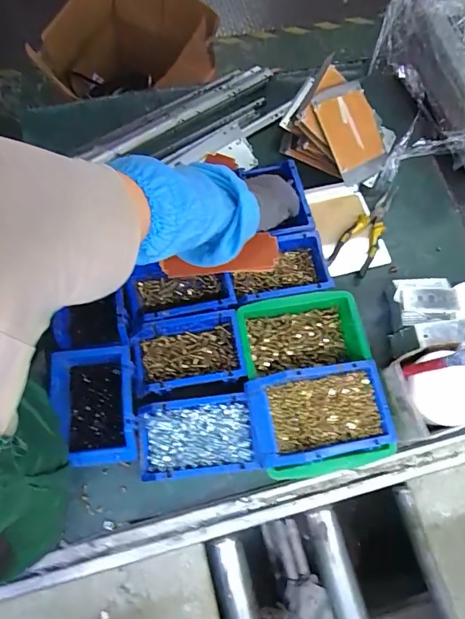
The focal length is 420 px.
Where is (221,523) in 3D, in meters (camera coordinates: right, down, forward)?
(-0.015, 0.306, 0.597)

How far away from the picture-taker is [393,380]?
565mm

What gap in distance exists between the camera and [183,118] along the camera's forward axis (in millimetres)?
781

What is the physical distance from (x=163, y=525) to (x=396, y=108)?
0.850 m

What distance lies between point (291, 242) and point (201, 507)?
42.1cm

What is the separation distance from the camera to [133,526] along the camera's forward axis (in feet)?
1.896

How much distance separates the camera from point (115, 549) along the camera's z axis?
0.578 m

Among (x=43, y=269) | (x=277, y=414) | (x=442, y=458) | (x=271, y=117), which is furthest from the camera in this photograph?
(x=271, y=117)

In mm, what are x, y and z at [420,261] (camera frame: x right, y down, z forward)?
(335, -86, 744)

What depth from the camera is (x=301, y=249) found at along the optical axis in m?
0.676

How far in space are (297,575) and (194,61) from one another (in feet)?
4.745

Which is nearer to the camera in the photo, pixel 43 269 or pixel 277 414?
pixel 43 269

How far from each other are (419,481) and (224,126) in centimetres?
68.0

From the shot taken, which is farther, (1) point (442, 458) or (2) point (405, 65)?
(2) point (405, 65)

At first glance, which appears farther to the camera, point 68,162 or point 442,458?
point 442,458

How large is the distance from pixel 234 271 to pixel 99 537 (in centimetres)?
42.0

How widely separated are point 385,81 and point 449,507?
79.6 centimetres

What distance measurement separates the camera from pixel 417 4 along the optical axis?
2.585 feet

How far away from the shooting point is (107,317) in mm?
640

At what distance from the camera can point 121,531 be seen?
57.7 centimetres

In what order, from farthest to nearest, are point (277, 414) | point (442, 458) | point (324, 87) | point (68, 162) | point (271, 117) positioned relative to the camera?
point (271, 117), point (324, 87), point (442, 458), point (277, 414), point (68, 162)

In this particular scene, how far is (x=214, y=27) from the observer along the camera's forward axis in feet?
4.114

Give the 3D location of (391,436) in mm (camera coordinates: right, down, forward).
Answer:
(211, 169, 557)
